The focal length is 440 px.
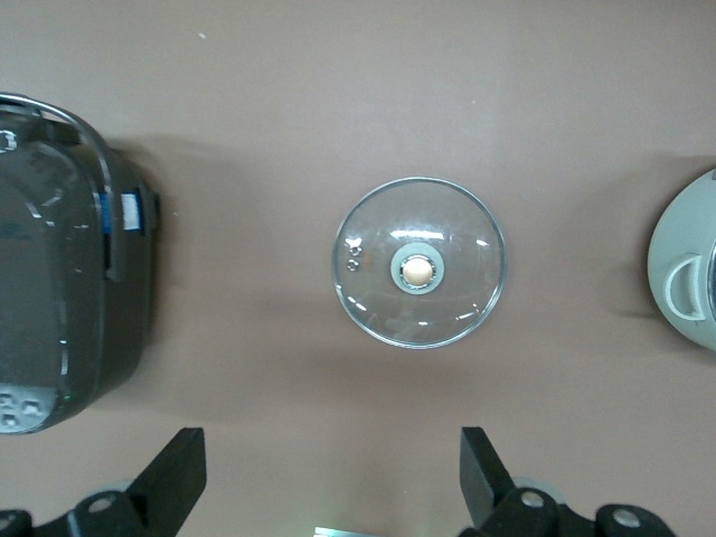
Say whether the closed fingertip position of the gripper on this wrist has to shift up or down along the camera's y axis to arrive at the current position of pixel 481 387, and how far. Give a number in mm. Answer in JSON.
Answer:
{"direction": "down", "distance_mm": 102}

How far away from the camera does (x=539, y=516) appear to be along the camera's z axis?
9.8 centimetres

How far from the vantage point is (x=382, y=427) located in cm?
64.8

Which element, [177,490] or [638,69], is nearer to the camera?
[177,490]

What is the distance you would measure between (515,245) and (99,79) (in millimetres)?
625

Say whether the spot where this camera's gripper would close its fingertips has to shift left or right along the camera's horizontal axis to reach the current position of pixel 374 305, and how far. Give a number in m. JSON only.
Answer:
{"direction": "right", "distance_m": 0.028}

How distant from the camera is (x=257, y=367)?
65.1 centimetres

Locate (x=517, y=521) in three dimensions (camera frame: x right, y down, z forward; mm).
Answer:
(35, 56, 97)

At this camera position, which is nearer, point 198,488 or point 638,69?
point 198,488

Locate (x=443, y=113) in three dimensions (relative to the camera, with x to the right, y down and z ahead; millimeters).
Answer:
(108, -211, 570)

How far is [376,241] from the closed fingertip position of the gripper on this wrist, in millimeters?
455

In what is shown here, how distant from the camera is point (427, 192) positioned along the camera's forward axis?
1.929 feet

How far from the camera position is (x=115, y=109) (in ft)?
2.00

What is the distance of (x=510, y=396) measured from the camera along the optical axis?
62.1 centimetres

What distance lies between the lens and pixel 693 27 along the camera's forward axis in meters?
0.53

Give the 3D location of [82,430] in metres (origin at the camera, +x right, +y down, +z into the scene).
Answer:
(-0.454, 0.255, 0.698)

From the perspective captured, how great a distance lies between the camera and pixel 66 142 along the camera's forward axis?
501 millimetres

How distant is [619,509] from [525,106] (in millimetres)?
554

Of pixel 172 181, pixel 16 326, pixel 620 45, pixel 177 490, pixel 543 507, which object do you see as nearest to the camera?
pixel 543 507

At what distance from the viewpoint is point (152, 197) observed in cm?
59.2

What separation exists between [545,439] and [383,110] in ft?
1.70

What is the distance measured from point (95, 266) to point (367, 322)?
0.35 metres

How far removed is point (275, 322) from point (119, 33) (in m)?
0.46

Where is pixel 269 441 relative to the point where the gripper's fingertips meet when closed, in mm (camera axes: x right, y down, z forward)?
(-133, 198, 505)

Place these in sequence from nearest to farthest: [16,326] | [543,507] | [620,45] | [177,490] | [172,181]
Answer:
[543,507], [177,490], [16,326], [620,45], [172,181]

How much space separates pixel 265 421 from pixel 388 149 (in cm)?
44.2
